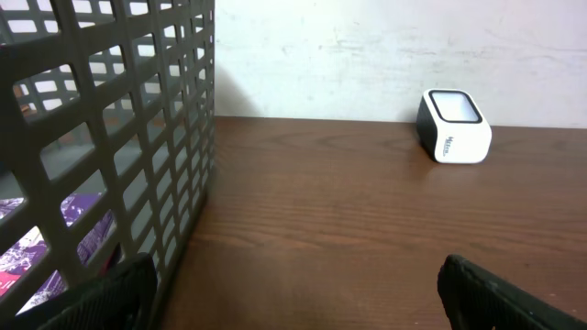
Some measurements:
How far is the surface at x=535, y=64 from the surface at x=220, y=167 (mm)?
~604 millimeters.
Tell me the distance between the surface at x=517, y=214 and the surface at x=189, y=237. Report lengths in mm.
~408 millimeters.
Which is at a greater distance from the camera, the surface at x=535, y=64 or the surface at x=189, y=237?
The surface at x=535, y=64.
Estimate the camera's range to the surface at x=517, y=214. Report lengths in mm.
~381 millimeters.
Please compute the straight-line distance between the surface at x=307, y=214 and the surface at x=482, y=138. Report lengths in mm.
~308 millimeters.
